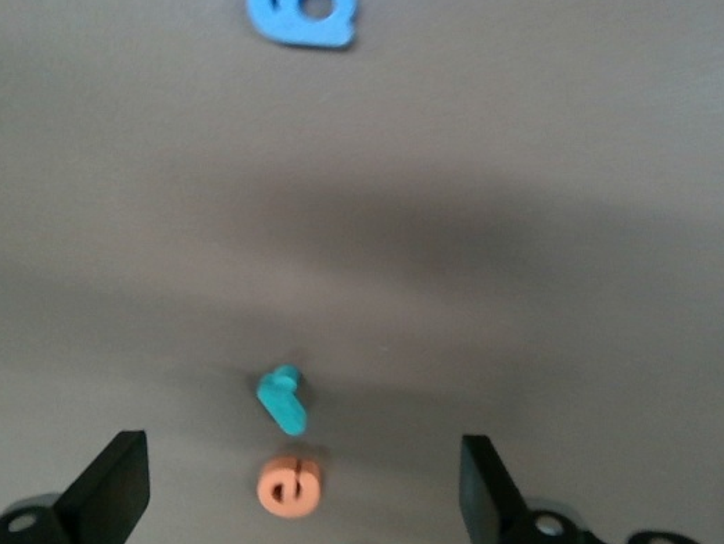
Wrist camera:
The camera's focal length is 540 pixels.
> Give me the depth of the spot at <470, 39>.
1: 7 in
2: 12 in
1
> What's the distance to the spot at <613, 178> from the camera position?
1: 8 in
2: 5 in
3: 12 in
4: 19 in
1
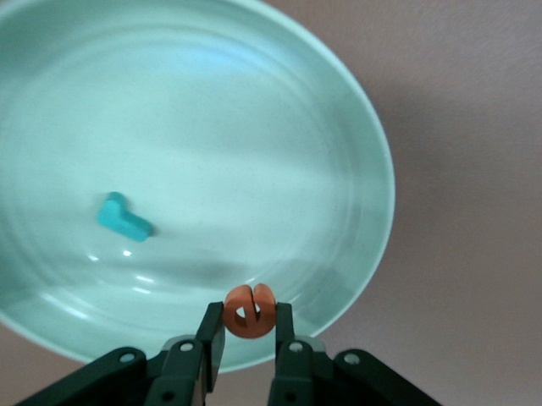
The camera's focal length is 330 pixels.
> Give me the depth of the spot at <141, 166>. A rough figure will do.
6 in
> What's the distance to the spot at <123, 321> from the camera position?
1: 7 in
2: 14 in
1
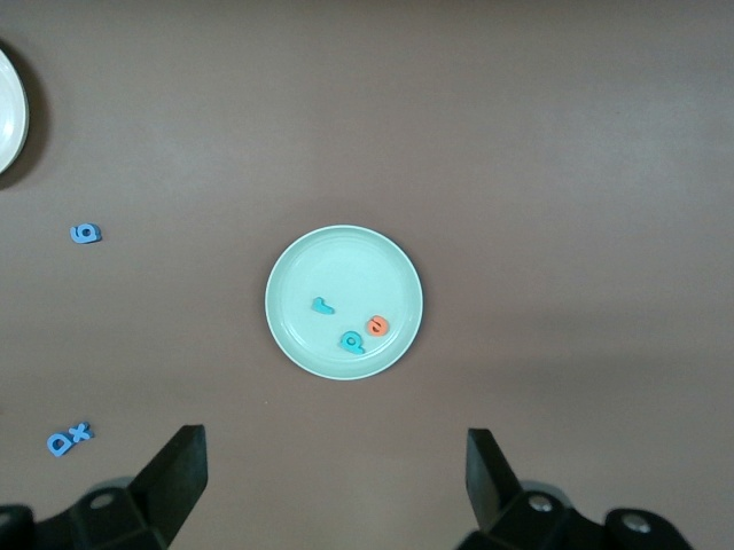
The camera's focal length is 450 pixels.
> Give me the depth of the spot at <641, 416>.
1: 23 in
2: 50 in
1
> What's the distance to the spot at <120, 450> from the camera position?
1: 24 in
2: 53 in
1
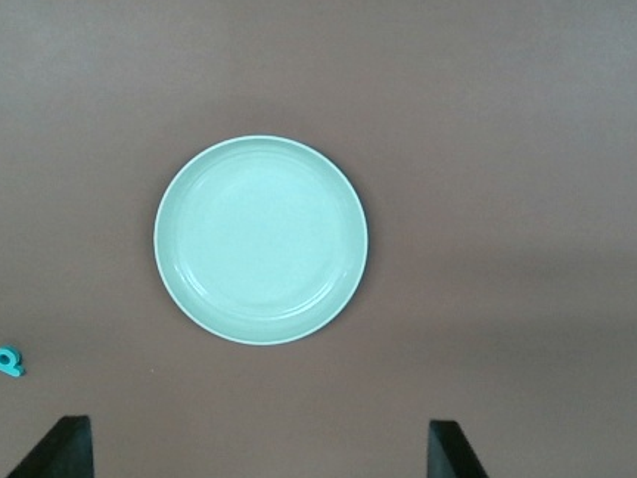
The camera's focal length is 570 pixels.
> Give me the depth of the spot at <390, 189>.
1: 22 in
2: 37 in
1
> What's the distance to the spot at <460, 238> from the camera position?
1: 45 in
2: 22 in
2
